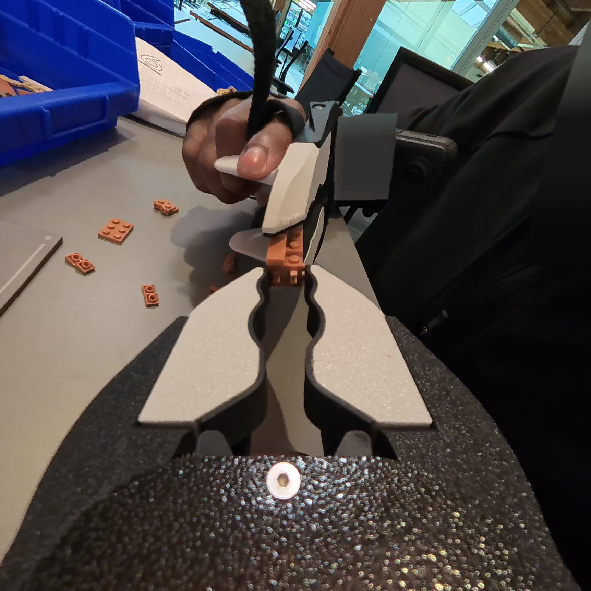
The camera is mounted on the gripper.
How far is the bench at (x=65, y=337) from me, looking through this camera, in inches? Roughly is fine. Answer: 6
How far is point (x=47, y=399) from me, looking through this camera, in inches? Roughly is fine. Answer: 5
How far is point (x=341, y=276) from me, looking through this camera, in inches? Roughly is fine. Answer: 13
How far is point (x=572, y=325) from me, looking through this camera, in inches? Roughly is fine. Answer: 7
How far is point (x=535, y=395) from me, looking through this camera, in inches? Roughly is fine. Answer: 8
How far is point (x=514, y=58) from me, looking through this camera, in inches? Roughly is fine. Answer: 12
